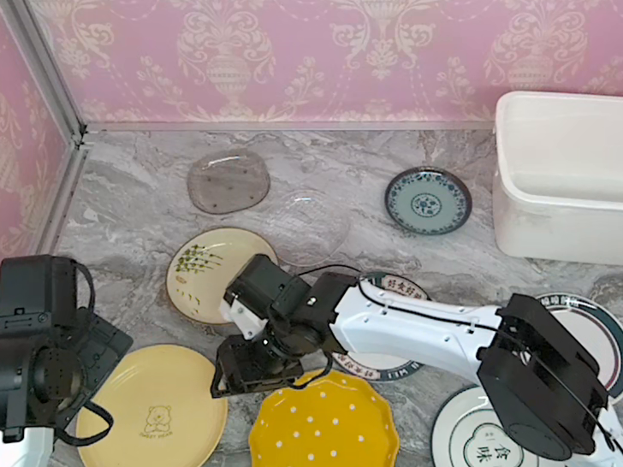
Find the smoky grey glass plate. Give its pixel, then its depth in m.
(222, 182), 1.151 m
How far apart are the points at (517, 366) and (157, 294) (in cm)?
64.5
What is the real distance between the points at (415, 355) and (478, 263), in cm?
45.4
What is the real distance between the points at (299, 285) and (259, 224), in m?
0.357
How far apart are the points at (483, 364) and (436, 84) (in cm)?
74.2
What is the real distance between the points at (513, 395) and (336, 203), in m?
0.619
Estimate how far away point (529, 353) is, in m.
0.615
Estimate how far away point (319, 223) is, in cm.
109.5
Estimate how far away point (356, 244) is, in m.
1.068
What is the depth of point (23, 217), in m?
1.108
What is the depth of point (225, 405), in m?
0.865
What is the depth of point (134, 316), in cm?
98.2
